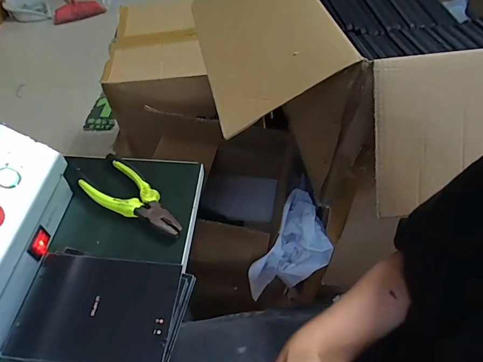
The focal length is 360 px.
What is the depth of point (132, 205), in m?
0.42
